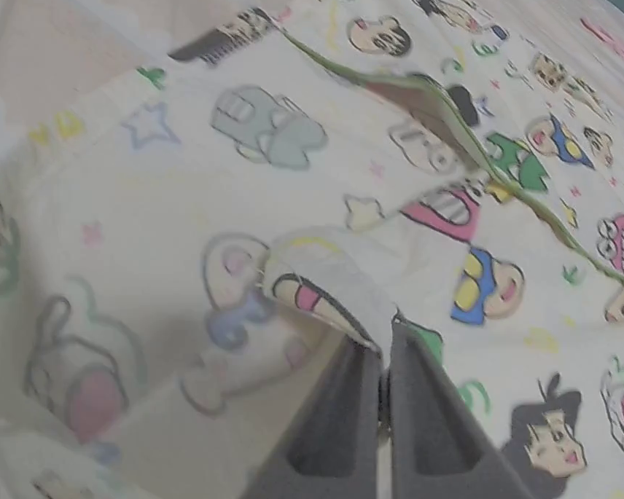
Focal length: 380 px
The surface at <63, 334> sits 99 millimetres from the camera.
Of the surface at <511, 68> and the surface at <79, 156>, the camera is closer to the surface at <79, 156>.
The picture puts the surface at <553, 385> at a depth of 144 millimetres.
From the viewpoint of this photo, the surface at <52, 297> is 102 millimetres away.
